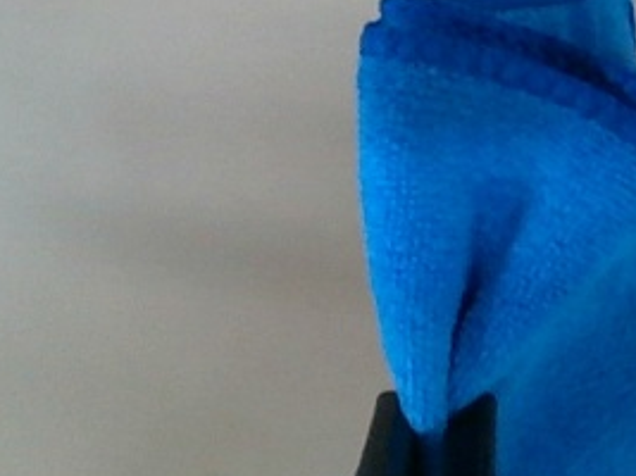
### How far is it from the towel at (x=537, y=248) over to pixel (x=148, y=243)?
~50.6cm

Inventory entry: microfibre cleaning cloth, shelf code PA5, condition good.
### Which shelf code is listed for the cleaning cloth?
PA5

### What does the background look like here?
A plain, blurry, greyish-beige surface

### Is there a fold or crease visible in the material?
Yes, there is.

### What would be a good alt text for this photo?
A close-up of bright fabric hanging from a dark gripper against a plain, pale background.

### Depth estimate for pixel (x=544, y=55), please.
~14.3cm

